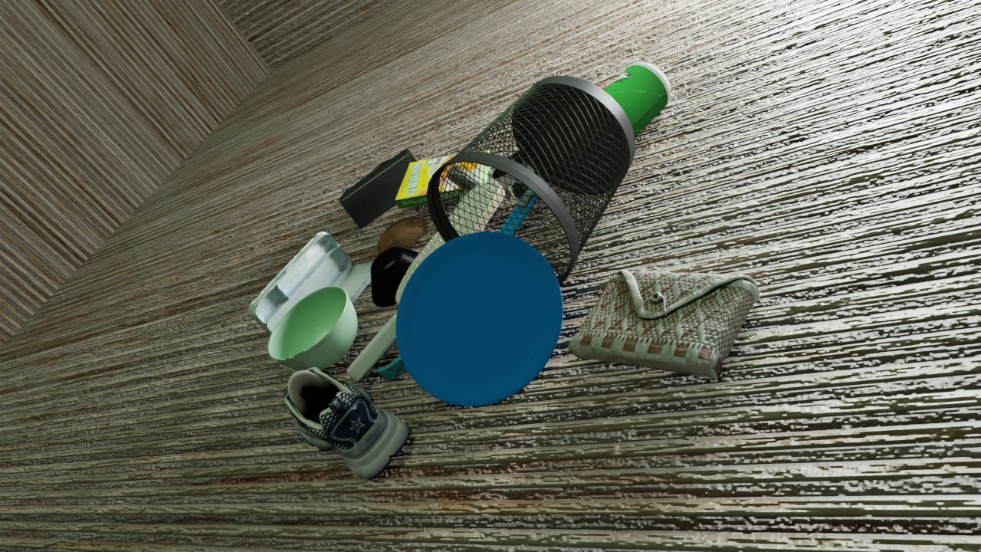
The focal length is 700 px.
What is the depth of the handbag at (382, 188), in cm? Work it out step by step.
Edge pixels: (346, 212), (415, 159)
Physical size across the line of sight ≈ 18.7 cm
Size in the image = √((415 - 346)² + (212 - 159)²) = 87 px
Distance from the camera = focal length · physical size / size in the image = 700 · 18.7 / 87 = 150.5 cm
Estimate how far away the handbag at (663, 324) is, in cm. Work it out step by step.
Edge pixels: (568, 348), (757, 287)
Physical size across the line of sight ≈ 21.6 cm
Size in the image = √((757 - 568)² + (348 - 287)²) = 199 px
Distance from the camera = focal length · physical size / size in the image = 700 · 21.6 / 199 = 76.0 cm
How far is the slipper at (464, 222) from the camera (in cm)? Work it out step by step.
Edge pixels: (490, 179), (399, 301)
Physical size across the line of sight ≈ 24.3 cm
Size in the image = √((490 - 399)² + (301 - 179)²) = 152 px
Distance from the camera = focal length · physical size / size in the image = 700 · 24.3 / 152 = 111.9 cm
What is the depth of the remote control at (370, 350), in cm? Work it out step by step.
Edge pixels: (395, 325), (348, 378)
Physical size across the line of sight ≈ 10.3 cm
Size in the image = √((395 - 348)² + (378 - 325)²) = 71 px
Distance from the camera = focal length · physical size / size in the image = 700 · 10.3 / 71 = 101.5 cm
